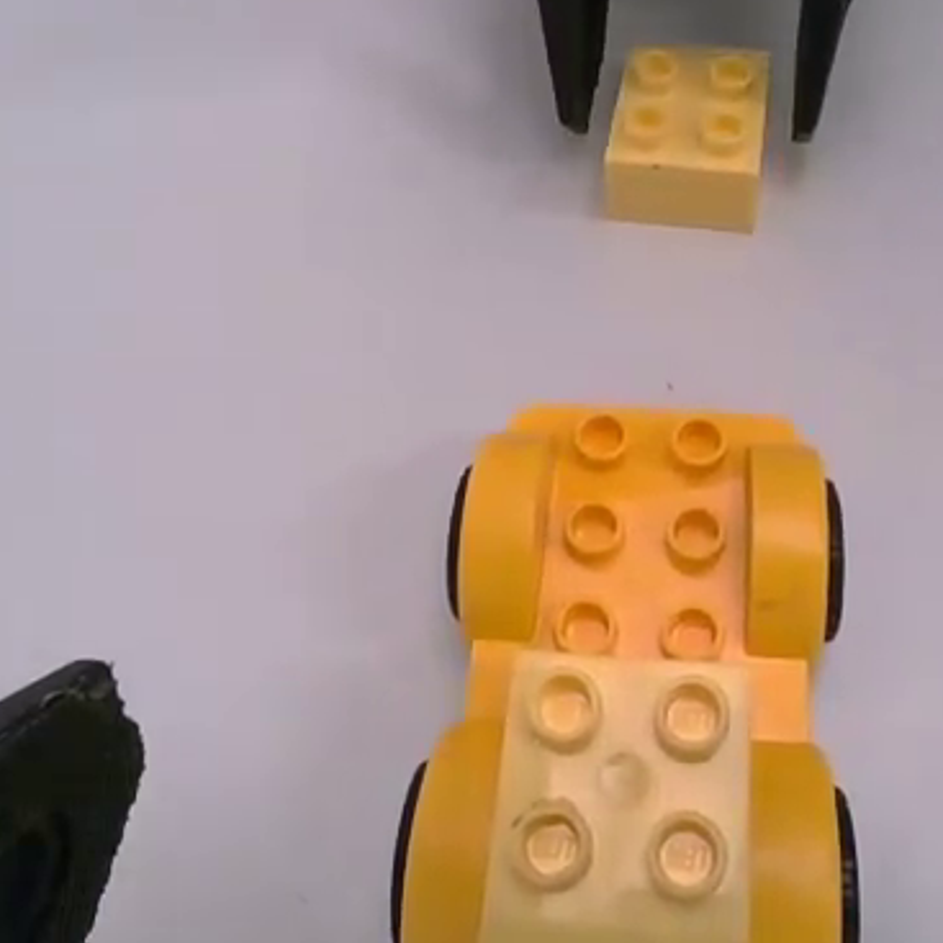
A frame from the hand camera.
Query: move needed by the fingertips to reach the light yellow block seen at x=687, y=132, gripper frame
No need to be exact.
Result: right: 2cm, up: 2cm, forward: 14cm
